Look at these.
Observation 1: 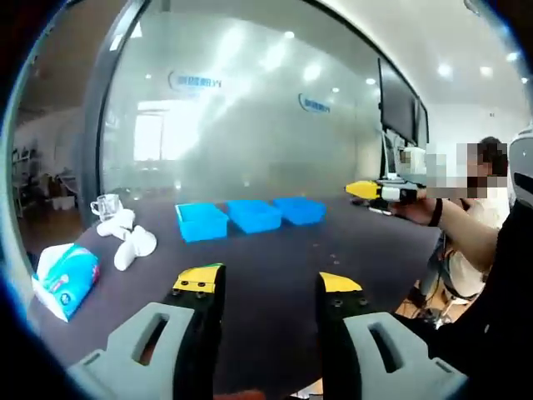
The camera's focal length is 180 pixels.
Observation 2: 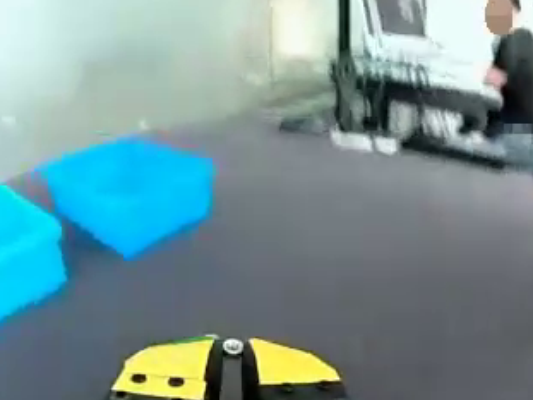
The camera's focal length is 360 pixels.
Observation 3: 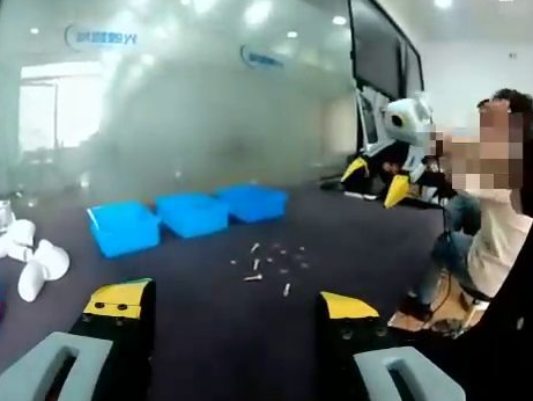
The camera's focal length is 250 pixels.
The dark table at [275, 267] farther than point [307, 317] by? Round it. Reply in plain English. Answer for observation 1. Around 13cm, I think.
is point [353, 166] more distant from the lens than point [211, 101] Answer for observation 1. Yes.
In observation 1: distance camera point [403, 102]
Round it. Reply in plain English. Around 75cm.
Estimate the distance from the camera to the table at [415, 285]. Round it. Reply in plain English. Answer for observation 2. Looks like 27cm.
